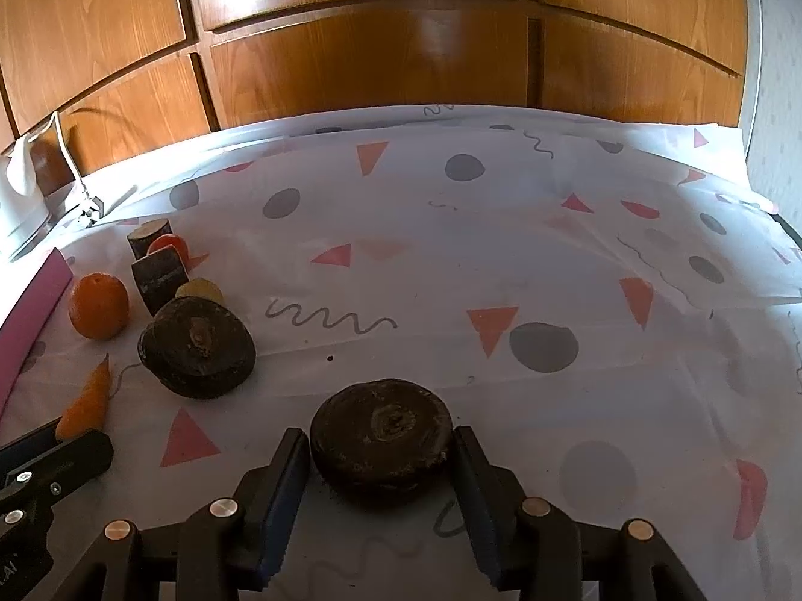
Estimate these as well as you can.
- Range to the dark round fruit @ (378, 438)?
- 105mm
- How wide is the dark round fruit @ (378, 438), for grasping purposes?
- 42mm
